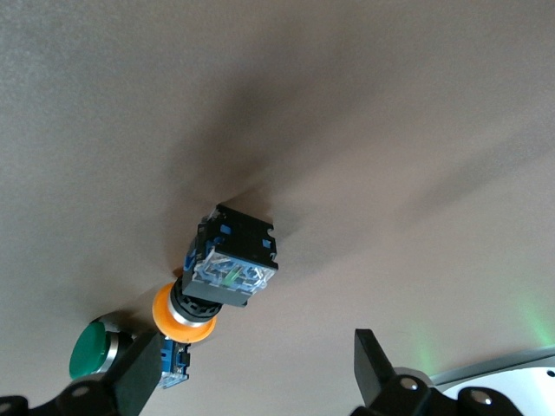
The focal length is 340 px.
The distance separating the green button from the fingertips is 0.131 m.
